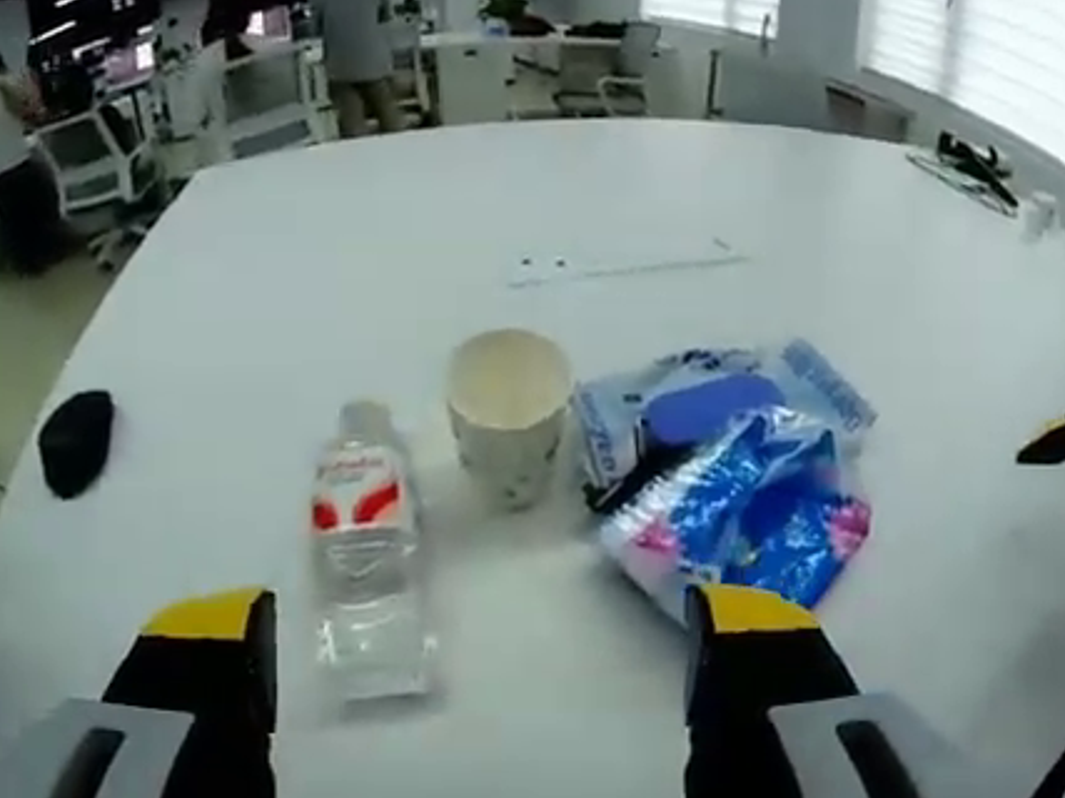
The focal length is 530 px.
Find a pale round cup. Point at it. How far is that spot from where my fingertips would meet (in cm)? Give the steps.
Where the fingertips would meet: at (469, 565), depth ~ 12.4 cm
Pale round cup: at (507, 390), depth ~ 25.9 cm
Ahead = object depth - fingertip depth = 25.9 - 12.4 = 13.5 cm
Right of the fingertips ~ 1.6 cm
Down from the fingertips ~ -3.7 cm
Straight-line distance = sqrt(ahead**2 + right**2 + down**2) = sqrt(13.5**2 + 1.6**2 + (-3.7)**2) = 14.1 cm
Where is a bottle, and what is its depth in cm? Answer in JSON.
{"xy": [375, 644], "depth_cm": 20.1}
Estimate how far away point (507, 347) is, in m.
0.28
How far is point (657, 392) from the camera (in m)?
0.35
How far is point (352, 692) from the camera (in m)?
0.20
